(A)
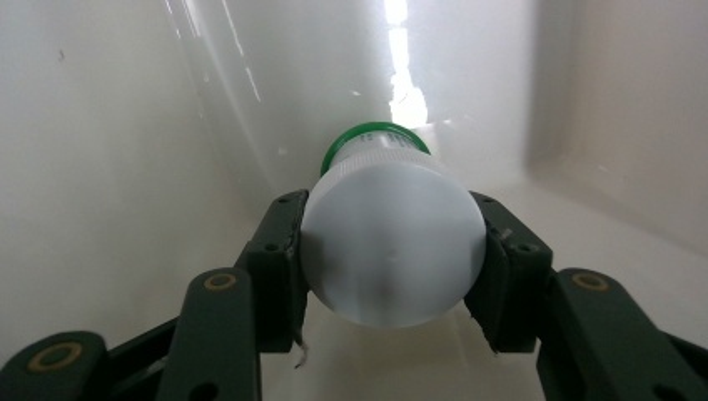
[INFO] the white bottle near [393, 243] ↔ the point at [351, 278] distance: 1.3 cm
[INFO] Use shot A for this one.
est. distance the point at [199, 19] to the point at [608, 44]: 15.6 cm
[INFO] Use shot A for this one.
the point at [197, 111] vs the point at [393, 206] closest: The point at [393, 206]
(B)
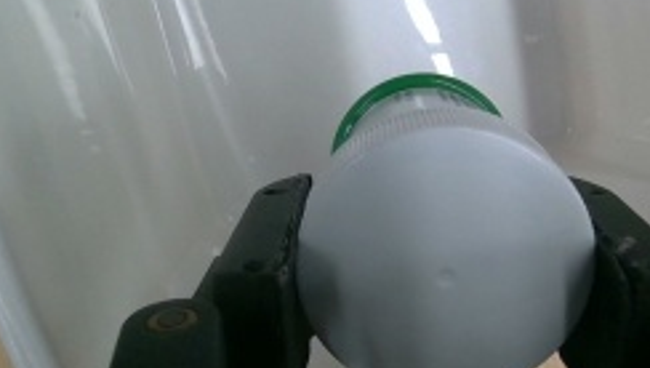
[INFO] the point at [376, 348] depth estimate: 8.5 cm
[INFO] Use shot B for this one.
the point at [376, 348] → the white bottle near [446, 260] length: 1.7 cm
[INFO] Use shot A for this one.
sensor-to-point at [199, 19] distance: 13.0 cm
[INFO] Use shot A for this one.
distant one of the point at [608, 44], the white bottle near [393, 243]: The point at [608, 44]
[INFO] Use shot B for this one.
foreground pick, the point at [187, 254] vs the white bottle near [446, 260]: The white bottle near [446, 260]
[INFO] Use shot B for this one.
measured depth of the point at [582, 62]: 22.2 cm
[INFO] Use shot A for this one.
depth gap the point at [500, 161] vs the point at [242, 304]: 10.0 cm
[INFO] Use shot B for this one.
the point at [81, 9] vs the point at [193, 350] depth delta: 15.2 cm
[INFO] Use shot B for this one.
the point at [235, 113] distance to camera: 22.7 cm
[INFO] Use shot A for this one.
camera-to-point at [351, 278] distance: 8.4 cm
